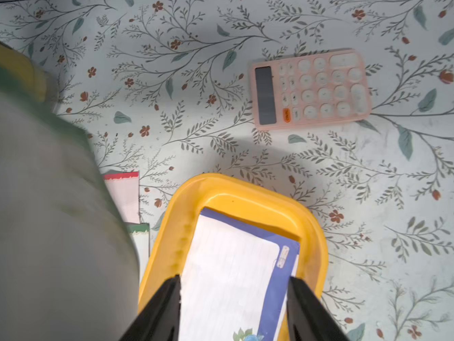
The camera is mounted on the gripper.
- length of the pink calculator: 142 mm.
- the pink calculator - width: 86 mm.
- the pink calculator camera depth: 286 mm.
- the sheet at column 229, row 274 z-depth: 268 mm.
